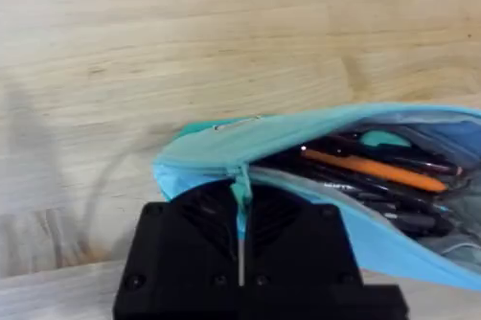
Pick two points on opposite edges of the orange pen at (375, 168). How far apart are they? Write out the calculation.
Actual span ≈ 10.6 cm
Endpoints: (308, 150), (447, 188)
Span in pixels = √((447 − 308)² + (188 − 150)²) = 144 px
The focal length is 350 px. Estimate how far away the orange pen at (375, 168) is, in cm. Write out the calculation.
Depth = focal length × actual span / span in pixels = 350 × 10.6 / 144 = 25.8 cm
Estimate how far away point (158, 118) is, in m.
0.274
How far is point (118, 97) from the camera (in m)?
0.272
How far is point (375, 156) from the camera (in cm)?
25.0
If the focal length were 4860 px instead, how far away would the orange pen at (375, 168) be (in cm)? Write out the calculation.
Depth = focal length × actual span / span in pixels = 4860 × 10.6 / 144 = 357.8 cm
